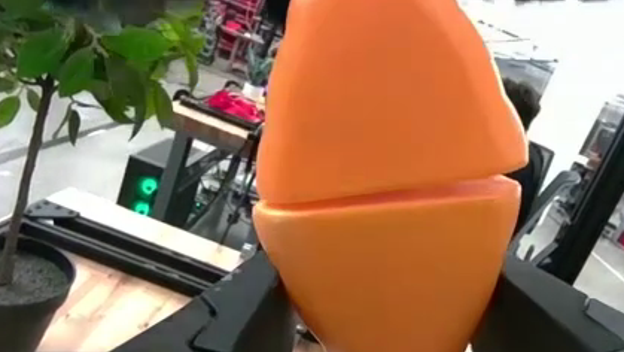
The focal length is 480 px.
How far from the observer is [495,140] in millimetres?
74

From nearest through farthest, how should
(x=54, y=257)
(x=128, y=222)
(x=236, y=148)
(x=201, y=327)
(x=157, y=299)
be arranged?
(x=201, y=327), (x=54, y=257), (x=157, y=299), (x=128, y=222), (x=236, y=148)

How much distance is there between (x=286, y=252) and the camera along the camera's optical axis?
0.082 meters

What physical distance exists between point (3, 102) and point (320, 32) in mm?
471

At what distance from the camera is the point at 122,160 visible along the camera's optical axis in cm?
341.1

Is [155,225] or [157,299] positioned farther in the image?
[155,225]

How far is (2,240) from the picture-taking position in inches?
20.38

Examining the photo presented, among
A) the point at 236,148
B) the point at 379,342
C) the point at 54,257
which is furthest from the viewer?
the point at 236,148

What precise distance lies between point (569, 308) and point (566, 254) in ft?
2.121

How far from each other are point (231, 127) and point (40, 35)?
1448 millimetres

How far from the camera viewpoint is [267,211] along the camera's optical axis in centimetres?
8.2

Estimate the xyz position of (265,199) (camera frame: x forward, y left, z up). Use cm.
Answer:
(8.3, 0.8, -0.4)

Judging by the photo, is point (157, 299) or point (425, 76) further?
point (157, 299)

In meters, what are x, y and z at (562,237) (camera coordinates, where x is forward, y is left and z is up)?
(0.634, -0.341, -0.084)

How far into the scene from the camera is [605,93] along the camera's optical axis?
3.249 meters

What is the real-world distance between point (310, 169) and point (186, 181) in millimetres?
1998

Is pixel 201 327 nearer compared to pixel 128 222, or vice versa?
pixel 201 327

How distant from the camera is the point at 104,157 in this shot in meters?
3.356

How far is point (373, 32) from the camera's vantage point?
0.236 feet

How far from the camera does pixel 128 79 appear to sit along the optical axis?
1.255 ft

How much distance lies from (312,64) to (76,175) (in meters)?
3.202

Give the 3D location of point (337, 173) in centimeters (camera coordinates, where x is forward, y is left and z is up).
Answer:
(7.7, -0.4, 0.0)

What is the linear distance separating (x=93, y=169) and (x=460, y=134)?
3337 millimetres
